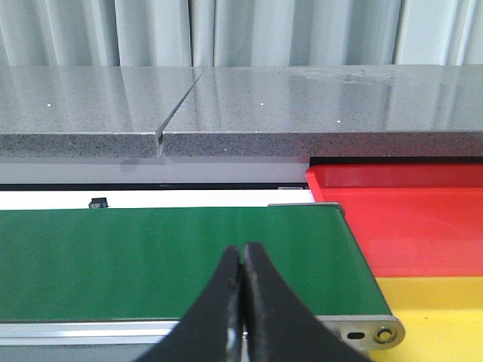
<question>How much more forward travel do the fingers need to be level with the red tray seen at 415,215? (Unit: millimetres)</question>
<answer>334 millimetres</answer>
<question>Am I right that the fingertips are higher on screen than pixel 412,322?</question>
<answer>yes</answer>
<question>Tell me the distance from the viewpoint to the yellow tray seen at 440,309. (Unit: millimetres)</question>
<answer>331 millimetres</answer>
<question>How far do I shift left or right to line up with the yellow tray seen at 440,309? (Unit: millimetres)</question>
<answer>176 millimetres right</answer>
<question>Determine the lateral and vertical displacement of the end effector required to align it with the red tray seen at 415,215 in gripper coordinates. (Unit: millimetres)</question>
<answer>228 millimetres right, 151 millimetres down</answer>
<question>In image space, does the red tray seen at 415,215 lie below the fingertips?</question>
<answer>no</answer>
